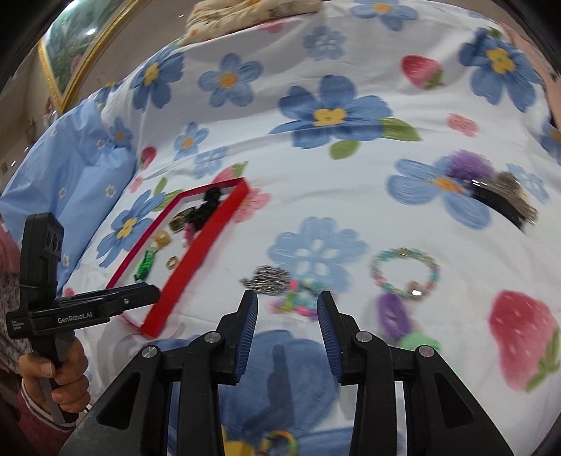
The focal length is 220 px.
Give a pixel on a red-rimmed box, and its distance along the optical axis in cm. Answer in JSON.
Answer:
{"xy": [196, 253], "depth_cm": 27.5}

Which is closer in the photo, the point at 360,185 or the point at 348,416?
the point at 348,416

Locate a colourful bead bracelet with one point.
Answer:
(298, 298)

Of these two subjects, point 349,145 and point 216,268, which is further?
point 349,145

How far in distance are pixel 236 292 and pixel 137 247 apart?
0.962 ft

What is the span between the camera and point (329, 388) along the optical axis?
0.130 meters

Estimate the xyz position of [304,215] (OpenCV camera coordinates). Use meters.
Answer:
(0.025, -0.033, 0.278)

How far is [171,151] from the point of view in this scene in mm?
612

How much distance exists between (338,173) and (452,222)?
18.0 centimetres

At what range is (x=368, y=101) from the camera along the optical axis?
407mm

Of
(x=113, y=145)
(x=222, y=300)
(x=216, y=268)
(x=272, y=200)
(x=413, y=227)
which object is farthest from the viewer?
(x=113, y=145)

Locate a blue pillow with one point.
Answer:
(70,168)

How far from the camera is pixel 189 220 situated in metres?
0.361

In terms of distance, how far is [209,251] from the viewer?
0.296 metres

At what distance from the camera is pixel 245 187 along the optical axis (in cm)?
35.7

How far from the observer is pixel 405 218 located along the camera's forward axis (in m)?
0.214

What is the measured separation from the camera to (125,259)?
0.349 metres

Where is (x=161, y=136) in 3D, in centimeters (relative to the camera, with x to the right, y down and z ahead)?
(-43.8, -36.9, 61.2)

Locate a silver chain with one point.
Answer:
[268,277]

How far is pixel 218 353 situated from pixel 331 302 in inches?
2.45

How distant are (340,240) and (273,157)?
0.254 meters

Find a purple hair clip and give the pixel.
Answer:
[469, 166]
